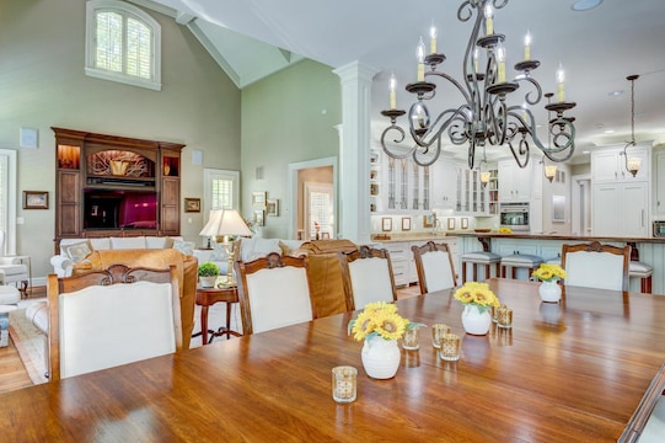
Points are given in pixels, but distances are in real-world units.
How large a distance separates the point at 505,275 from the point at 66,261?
5760 mm

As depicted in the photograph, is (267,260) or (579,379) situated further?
(267,260)

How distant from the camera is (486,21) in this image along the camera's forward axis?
2.08 meters

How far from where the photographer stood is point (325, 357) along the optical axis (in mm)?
1402

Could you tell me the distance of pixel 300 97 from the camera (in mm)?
7317

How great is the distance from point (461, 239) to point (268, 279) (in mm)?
3885

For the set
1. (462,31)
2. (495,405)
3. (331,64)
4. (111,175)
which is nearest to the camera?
(495,405)

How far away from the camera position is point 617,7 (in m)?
3.14

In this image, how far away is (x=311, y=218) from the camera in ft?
29.0

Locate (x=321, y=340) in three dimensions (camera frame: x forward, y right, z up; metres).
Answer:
(1.60, -0.04, -0.47)

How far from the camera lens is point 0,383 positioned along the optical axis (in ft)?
9.59

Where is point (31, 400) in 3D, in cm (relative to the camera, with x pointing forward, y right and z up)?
(107, -79, -47)

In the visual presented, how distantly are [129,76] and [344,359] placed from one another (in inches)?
335

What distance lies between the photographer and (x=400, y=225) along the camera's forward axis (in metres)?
7.99

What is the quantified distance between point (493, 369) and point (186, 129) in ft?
28.6

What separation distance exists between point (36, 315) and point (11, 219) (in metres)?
4.97

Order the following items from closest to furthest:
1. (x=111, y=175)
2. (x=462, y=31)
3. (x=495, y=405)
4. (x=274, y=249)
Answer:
(x=495, y=405)
(x=462, y=31)
(x=274, y=249)
(x=111, y=175)

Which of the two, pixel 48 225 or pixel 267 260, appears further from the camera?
pixel 48 225

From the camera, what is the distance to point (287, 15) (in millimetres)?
3548

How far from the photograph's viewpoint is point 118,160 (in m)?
8.01

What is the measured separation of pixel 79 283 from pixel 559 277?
228cm

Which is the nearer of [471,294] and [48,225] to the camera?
[471,294]

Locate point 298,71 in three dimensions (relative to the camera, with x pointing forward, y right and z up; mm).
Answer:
(7425, -635, 2768)
